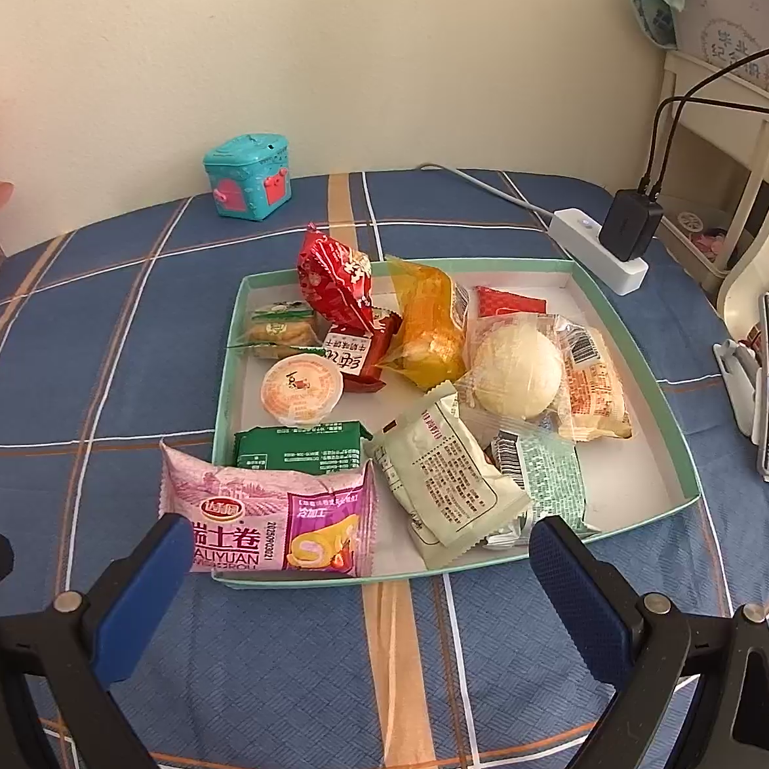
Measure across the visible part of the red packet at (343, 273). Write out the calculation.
True size ≈ 4.9 cm
Opposite edges: (320, 313), (357, 250)
Apparent size = √((357 − 320)² + (313 − 250)²) = 73 px
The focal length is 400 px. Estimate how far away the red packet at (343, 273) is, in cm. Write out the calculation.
Distance from the camera = focal length × true size / apparent size = 400 × 4.9 / 73 = 26.8 cm
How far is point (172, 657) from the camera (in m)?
0.172
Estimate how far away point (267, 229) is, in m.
0.400
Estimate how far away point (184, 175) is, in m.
0.456
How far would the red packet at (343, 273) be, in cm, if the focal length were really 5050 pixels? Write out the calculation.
Distance from the camera = focal length × true size / apparent size = 5050 × 4.9 / 73 = 339.0 cm
